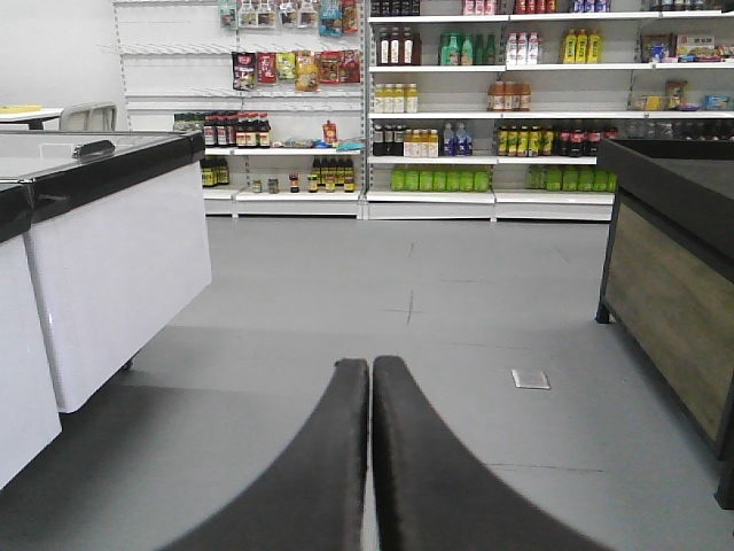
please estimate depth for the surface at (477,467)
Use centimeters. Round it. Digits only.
8
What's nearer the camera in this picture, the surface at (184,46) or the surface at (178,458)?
surface at (178,458)
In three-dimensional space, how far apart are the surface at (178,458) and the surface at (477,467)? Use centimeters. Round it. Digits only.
168
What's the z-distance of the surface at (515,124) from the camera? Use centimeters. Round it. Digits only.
396
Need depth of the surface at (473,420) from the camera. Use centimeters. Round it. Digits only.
173
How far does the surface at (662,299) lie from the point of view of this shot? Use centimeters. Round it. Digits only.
176
